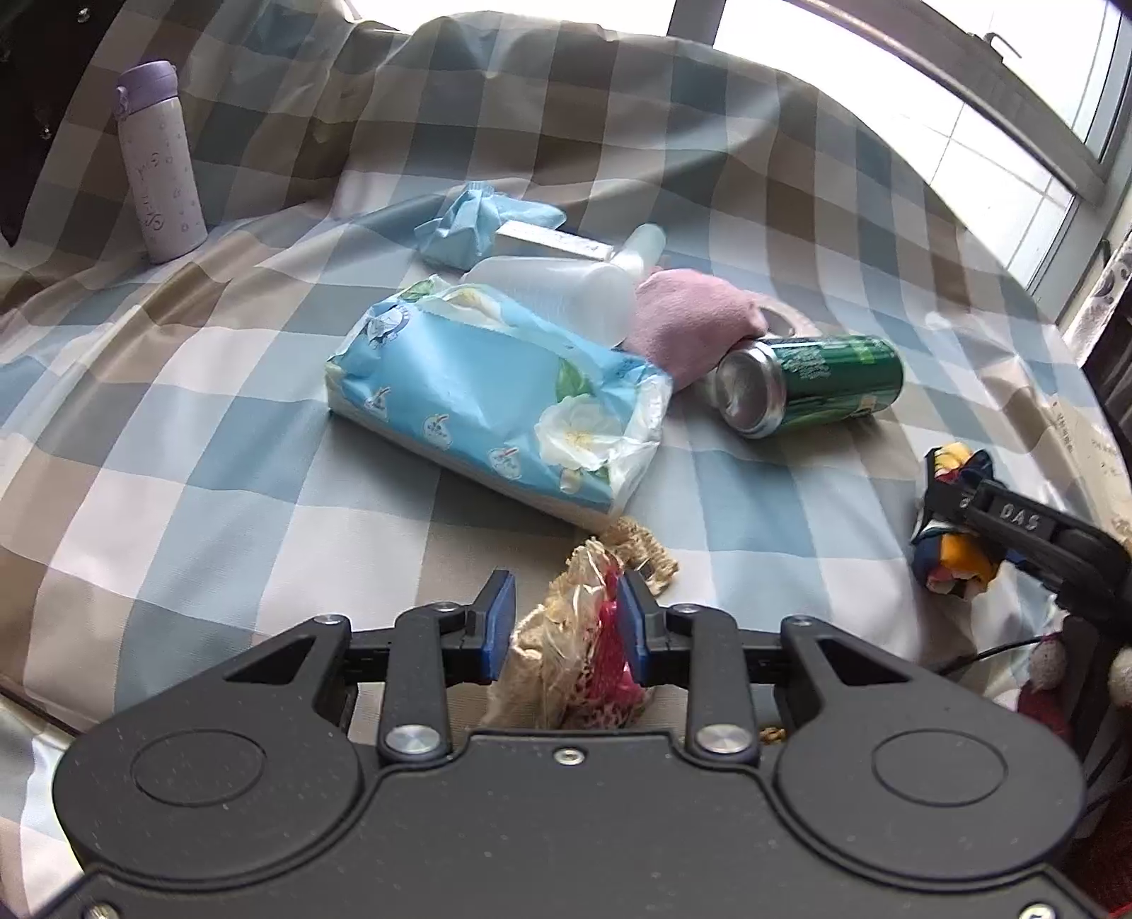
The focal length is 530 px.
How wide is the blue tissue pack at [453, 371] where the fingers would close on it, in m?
Approximately 0.074 metres.
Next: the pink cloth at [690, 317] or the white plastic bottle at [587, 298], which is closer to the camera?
The white plastic bottle.
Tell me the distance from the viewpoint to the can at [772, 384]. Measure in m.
Approximately 0.257 metres.
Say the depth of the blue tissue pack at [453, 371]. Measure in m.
Approximately 0.210 metres.
